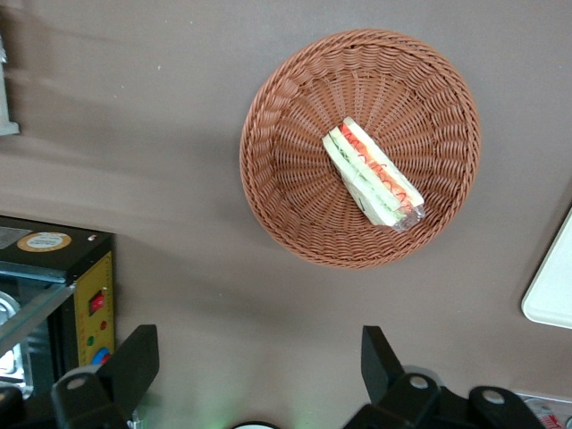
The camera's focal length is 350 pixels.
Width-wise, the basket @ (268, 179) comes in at 293 millimetres.
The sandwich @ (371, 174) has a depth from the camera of 397 millimetres.
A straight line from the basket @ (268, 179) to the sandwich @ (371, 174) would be 141 millimetres long.
